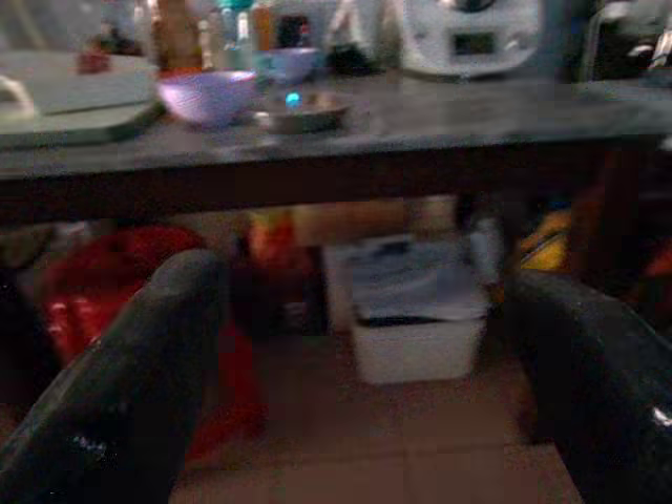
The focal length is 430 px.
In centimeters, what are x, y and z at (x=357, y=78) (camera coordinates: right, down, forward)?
(4.3, -39.5, 96.6)

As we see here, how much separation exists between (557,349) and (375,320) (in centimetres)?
93.3

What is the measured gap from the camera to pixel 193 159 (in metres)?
0.53

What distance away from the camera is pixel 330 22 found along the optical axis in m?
1.04

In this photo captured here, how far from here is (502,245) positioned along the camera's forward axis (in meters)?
1.16

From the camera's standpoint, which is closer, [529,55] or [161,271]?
[161,271]

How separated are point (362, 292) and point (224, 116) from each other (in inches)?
22.00

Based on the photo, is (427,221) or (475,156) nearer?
(475,156)

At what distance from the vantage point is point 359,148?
52.9cm

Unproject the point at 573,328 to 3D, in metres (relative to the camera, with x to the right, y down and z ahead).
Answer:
(0.043, 0.014, 0.077)

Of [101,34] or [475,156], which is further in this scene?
[101,34]

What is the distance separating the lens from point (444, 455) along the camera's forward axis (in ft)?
3.05

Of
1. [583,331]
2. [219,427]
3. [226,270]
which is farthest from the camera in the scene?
[219,427]

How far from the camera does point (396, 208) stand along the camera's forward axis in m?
1.11

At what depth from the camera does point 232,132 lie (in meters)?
0.59

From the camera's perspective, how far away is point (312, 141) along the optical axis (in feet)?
1.78

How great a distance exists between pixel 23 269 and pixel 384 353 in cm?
84.1

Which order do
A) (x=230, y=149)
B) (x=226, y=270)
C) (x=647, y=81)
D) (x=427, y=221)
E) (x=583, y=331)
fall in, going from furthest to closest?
(x=427, y=221), (x=647, y=81), (x=230, y=149), (x=226, y=270), (x=583, y=331)

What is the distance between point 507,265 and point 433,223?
0.743 feet

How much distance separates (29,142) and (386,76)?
2.331 ft

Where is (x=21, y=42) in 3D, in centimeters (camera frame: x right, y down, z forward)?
(-76.2, -50.5, 102.3)

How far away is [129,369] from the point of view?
0.06 metres

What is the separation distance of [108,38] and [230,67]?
0.34 m
